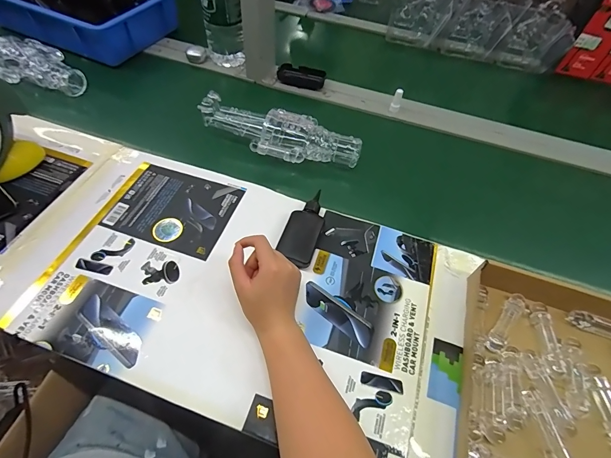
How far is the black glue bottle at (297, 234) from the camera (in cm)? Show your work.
Opposite edges: (320, 190), (294, 264)
True size ≈ 12.4 cm
Size in the image = sqrt((320 - 294)^2 + (264 - 190)^2) = 78 px
Focal length ≈ 330 px
Distance from the camera = focal length * true size / size in the image = 330 * 12.4 / 78 = 52.5 cm
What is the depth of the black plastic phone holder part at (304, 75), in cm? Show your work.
Opposite edges: (277, 71), (324, 82)
True size ≈ 11.3 cm
Size in the image = sqrt((324 - 277)^2 + (82 - 71)^2) = 48 px
Distance from the camera = focal length * true size / size in the image = 330 * 11.3 / 48 = 77.7 cm
